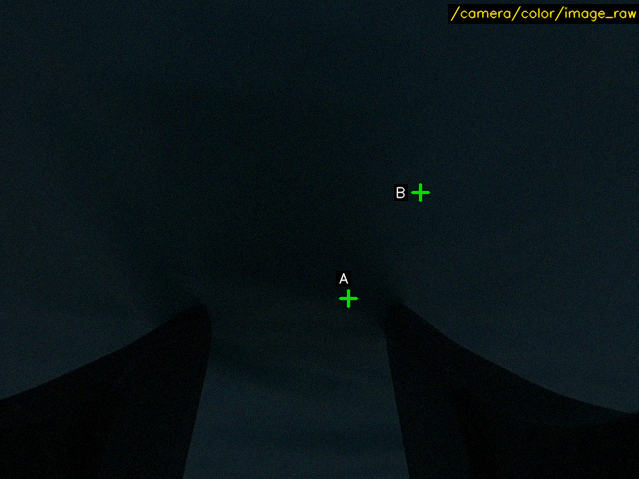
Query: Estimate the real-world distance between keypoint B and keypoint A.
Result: 3.9 cm
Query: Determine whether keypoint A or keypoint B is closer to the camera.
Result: keypoint B
